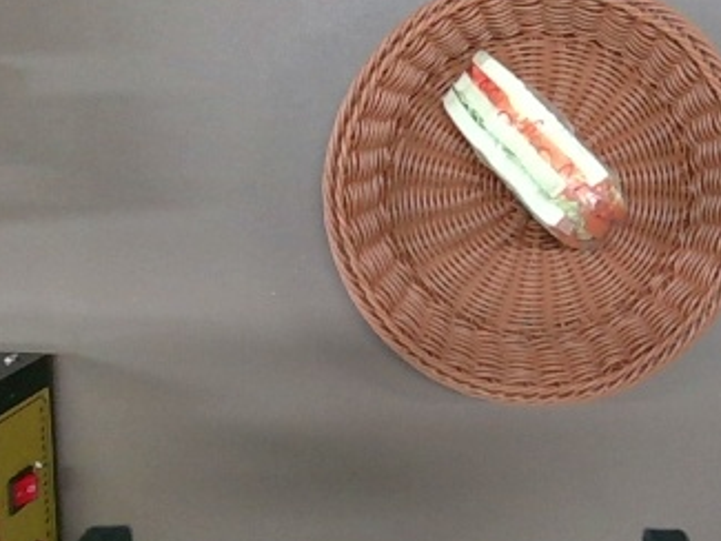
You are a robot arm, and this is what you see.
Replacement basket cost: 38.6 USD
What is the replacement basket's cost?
38.6 USD

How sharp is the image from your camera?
Slightly soft and grainy

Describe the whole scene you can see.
A round brown wicker basket sits on a plain grey surface, with what looks like a wrapped sandwich inside it. At the lower left is part of a black and yellow device with a red switch. Two small dark tips show at the bottom edge of the view.

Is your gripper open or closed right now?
It looks open, with the two dark tips far apart at the bottom edge.

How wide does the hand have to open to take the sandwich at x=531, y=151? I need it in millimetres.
50 mm.

